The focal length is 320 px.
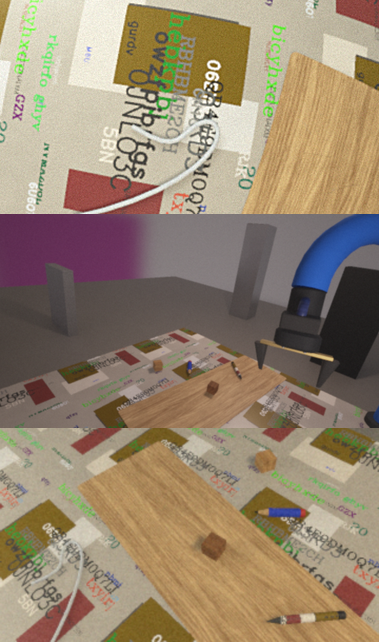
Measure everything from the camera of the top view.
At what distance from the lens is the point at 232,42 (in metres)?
0.374

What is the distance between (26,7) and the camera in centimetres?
34.9

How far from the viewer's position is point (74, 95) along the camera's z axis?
350mm

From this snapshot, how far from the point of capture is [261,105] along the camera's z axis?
373mm

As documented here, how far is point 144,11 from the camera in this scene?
36.5cm

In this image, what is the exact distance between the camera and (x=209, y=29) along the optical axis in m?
0.372

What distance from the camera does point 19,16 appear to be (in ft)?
1.141

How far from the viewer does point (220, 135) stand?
366 millimetres
